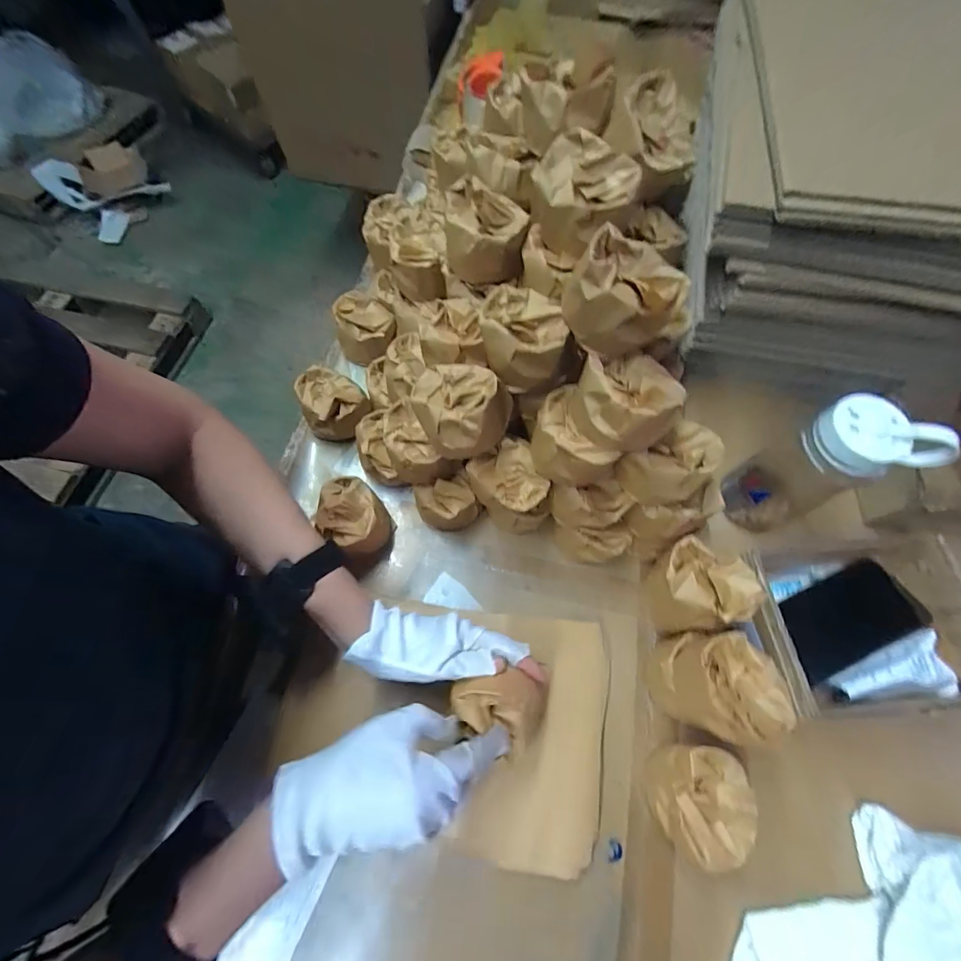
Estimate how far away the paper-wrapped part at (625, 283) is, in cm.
34.6
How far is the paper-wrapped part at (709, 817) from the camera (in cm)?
38.8
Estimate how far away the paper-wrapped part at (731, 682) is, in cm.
39.8
